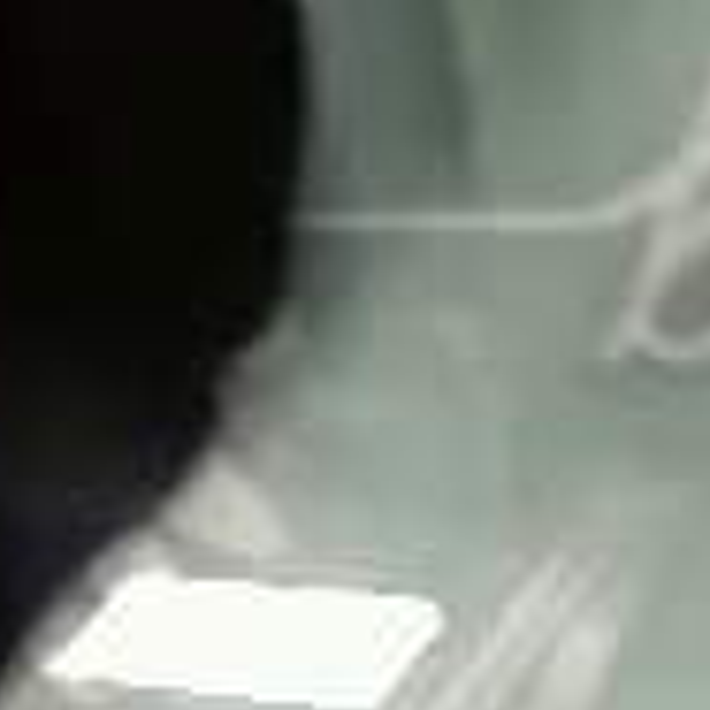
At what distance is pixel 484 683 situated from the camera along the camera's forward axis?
0.654 ft

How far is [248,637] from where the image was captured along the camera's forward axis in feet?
0.704

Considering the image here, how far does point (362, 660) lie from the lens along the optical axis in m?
0.207

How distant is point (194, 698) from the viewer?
0.733 feet

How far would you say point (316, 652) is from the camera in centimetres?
21.0

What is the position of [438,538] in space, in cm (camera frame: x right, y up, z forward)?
(0.9, -2.0, 19.4)

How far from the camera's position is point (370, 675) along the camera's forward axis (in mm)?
207

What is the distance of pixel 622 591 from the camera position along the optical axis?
7.30 inches

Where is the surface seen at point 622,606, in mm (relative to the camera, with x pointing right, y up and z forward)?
(29, -27, 186)

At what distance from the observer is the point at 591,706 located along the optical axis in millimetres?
193

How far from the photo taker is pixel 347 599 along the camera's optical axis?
0.669 feet
